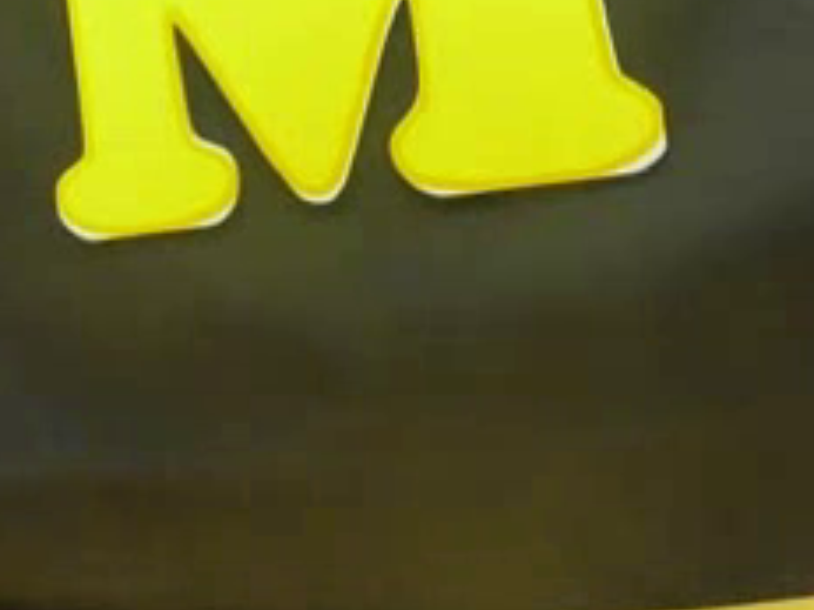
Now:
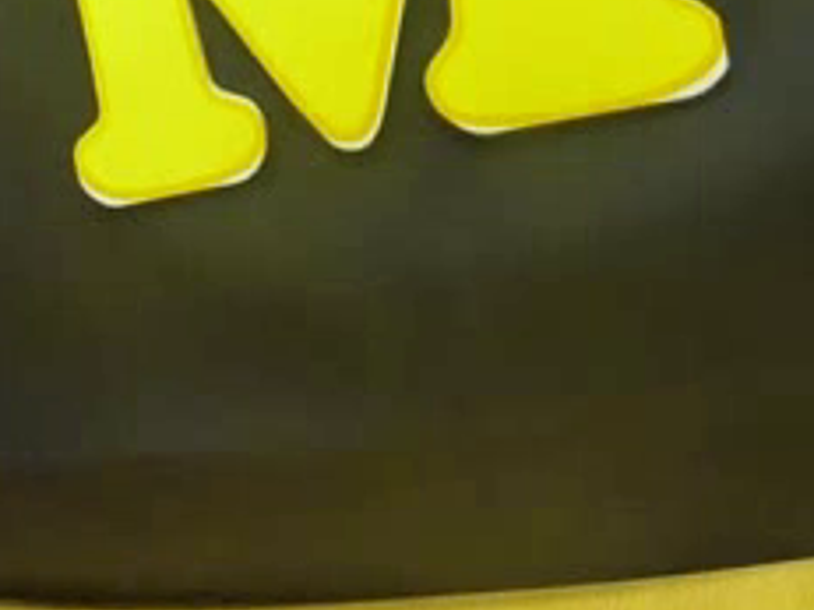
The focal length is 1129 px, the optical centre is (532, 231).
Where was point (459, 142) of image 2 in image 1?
[418, 202]
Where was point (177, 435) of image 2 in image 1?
[127, 461]
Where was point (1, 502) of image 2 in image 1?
out of view
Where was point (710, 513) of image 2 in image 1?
[623, 558]
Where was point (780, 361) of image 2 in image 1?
[697, 418]
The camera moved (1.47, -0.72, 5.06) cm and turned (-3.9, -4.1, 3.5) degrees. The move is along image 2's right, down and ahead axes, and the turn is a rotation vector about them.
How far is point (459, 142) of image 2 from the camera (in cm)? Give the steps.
Same point in image 1: (418, 202)
Lens distortion: too large to triangulate
Estimated depth ~ 58.2 cm
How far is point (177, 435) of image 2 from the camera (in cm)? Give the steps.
Same point in image 1: (127, 461)
Lens distortion: too large to triangulate
Estimated depth ~ 66.2 cm
